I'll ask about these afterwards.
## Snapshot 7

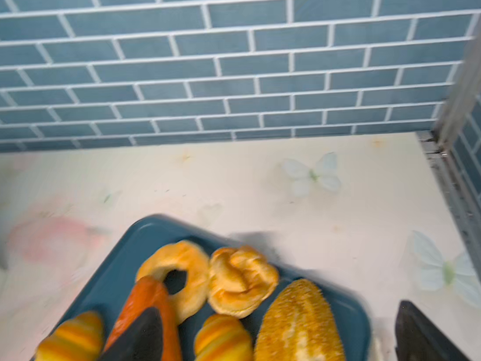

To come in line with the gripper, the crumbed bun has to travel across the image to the left.
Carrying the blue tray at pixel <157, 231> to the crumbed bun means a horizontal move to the right in the frame.
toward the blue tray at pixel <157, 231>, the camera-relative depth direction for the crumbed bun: farther
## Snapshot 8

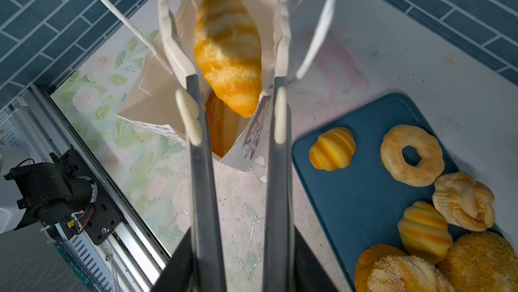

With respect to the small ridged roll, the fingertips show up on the left side of the frame.
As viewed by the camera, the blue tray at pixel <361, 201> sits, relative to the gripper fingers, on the right.
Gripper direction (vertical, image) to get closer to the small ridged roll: down.
